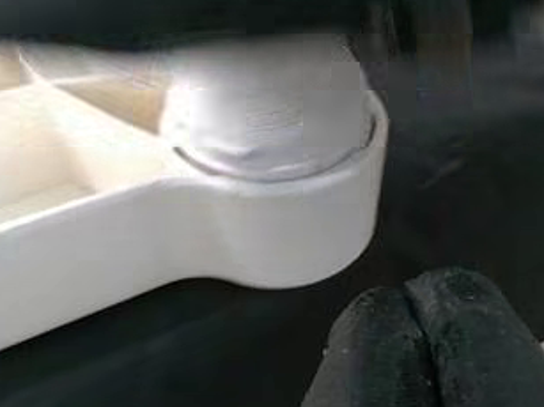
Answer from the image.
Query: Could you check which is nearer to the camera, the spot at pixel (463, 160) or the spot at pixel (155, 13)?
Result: the spot at pixel (155, 13)
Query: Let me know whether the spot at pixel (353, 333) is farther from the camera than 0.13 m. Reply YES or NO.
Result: NO
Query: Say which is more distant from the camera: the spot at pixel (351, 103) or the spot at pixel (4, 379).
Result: the spot at pixel (4, 379)
